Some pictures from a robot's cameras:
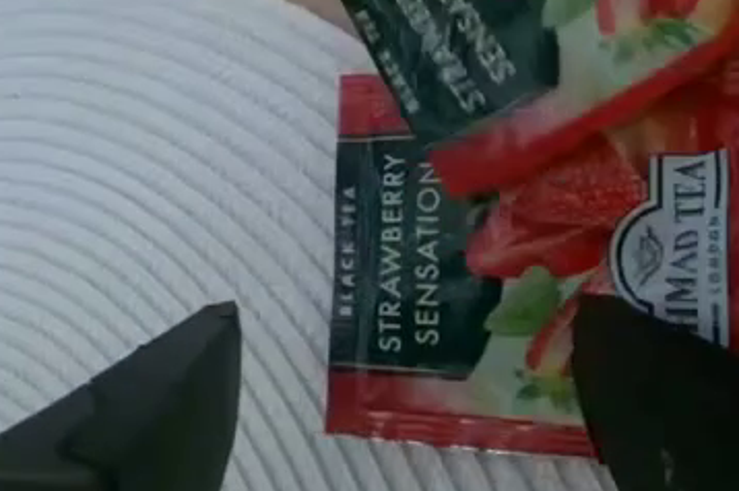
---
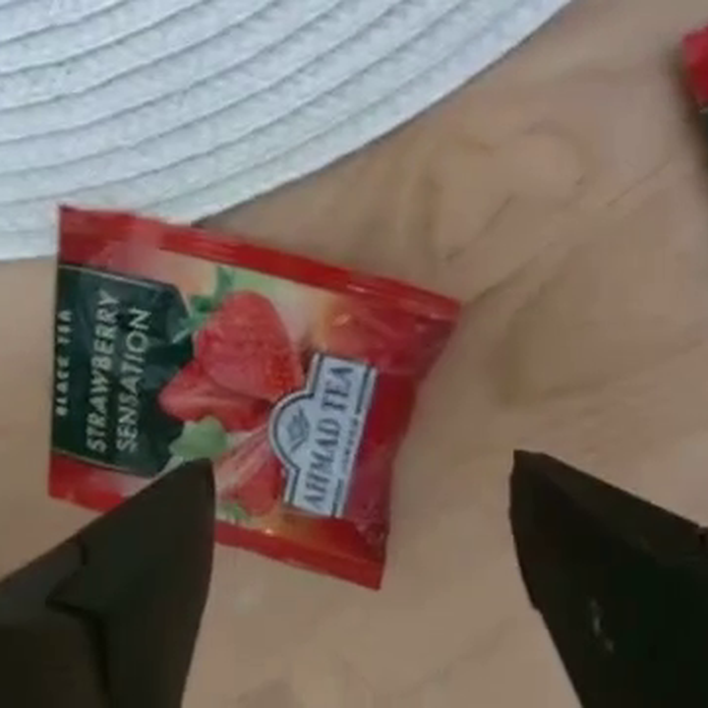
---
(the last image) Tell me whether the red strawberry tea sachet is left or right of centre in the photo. left
